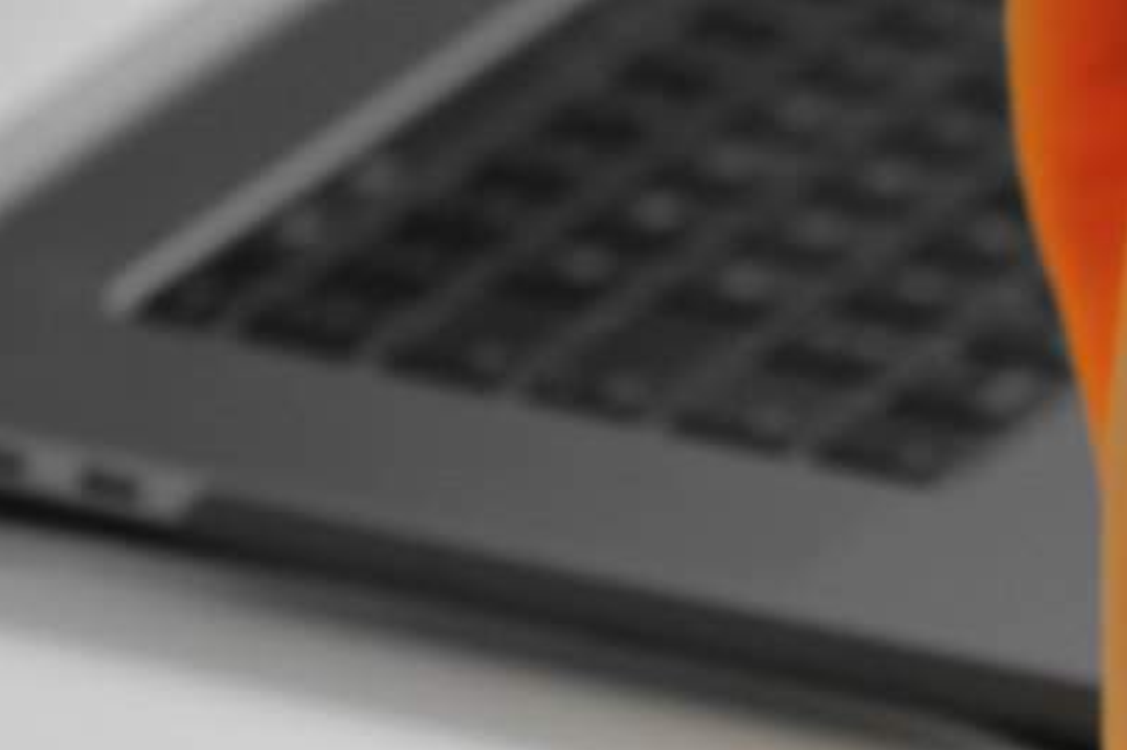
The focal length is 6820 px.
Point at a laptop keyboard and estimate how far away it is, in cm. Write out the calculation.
Pixel: (717, 180)
Opposite edges: (180, 331), (1002, 46)
Size in the image = √((1002 − 180)² + (331 − 46)²) = 870 px
Real size ≈ 14.7 cm
Distance = focal length × real size ÷ size in the image = 6820 × 14.7 ÷ 870 = 115.2 cm
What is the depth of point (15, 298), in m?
1.131
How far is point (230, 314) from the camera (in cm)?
112.6
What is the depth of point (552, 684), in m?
1.054
